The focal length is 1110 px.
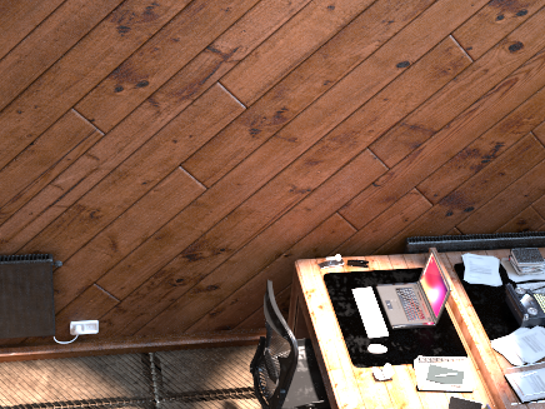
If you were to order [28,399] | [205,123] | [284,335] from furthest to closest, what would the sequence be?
1. [28,399]
2. [205,123]
3. [284,335]

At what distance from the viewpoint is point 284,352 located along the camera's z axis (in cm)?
603

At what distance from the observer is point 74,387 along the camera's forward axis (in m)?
6.91

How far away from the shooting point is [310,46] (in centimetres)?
619

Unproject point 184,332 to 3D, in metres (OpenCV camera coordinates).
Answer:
(-0.57, 0.83, 7.25)

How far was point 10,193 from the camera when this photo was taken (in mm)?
6408

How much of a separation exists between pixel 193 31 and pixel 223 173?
94cm

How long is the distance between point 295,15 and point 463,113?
1.26 meters

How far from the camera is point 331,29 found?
6145 mm

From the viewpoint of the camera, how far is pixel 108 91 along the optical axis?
242 inches

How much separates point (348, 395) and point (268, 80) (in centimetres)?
181

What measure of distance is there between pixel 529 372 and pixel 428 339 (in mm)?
604

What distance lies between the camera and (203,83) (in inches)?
244

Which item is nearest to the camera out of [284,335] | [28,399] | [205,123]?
[284,335]

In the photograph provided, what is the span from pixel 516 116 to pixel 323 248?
1.46 m

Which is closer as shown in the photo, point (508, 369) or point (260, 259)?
point (508, 369)

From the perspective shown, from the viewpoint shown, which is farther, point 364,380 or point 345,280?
point 345,280

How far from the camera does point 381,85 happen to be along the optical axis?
641cm

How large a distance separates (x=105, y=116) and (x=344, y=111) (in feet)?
4.48

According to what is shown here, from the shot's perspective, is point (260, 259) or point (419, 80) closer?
point (419, 80)

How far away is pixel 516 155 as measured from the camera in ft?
22.6

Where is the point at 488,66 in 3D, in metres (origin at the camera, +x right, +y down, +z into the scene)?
(1.27, -0.81, 6.46)

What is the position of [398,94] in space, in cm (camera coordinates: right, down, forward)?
(74, -64, 647)
